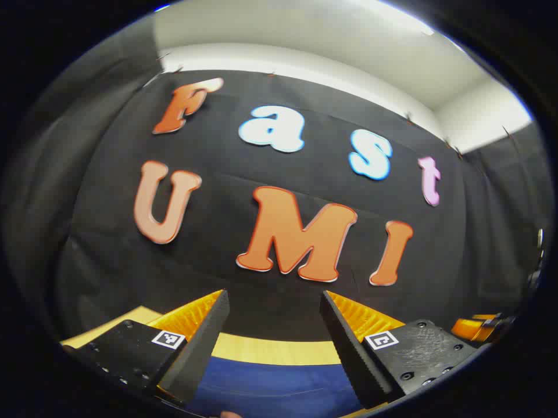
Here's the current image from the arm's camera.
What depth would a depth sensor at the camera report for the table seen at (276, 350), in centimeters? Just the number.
54.2
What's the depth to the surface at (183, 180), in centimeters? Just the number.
61.0
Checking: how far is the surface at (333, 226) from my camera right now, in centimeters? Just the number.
64.9
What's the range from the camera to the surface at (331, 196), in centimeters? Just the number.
66.6
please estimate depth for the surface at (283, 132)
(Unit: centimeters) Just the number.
65.8
